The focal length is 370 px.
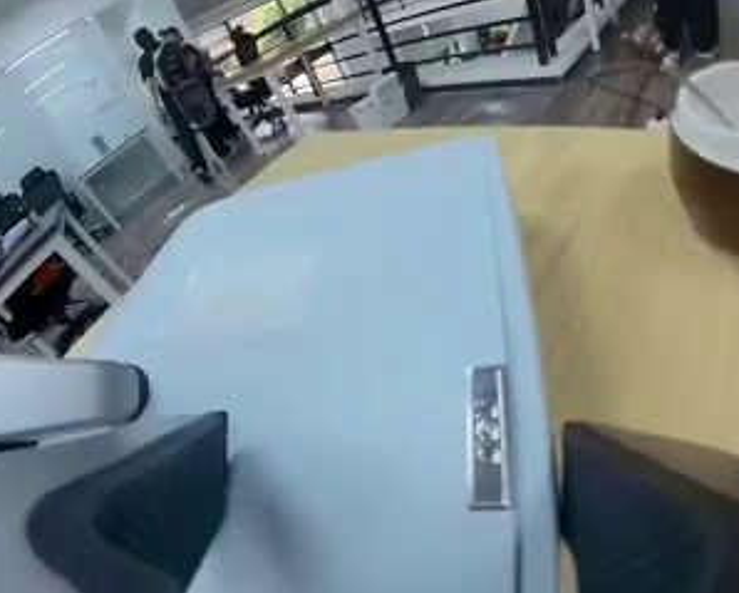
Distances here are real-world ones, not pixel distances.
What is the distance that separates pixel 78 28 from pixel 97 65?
1.806 feet

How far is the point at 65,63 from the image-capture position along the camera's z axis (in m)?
3.38

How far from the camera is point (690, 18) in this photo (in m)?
1.31

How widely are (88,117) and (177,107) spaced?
2088mm

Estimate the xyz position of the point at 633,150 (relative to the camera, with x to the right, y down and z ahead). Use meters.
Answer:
(0.189, -0.100, 0.218)

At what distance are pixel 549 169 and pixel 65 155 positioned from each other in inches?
220.58

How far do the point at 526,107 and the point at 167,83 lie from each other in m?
3.02

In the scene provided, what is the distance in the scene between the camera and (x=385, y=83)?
2.20 metres

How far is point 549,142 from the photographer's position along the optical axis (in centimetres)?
26.0

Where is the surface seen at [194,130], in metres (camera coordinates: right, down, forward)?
(-1.677, -1.526, 3.140)

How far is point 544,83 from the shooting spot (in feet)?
6.27

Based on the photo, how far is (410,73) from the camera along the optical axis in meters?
2.32

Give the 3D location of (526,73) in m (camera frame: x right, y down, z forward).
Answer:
(0.983, -1.370, 1.950)

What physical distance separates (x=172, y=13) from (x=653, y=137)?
5899mm

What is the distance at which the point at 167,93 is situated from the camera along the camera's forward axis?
9.329 ft

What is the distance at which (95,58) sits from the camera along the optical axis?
11.715 feet

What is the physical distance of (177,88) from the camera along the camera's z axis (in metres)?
2.82
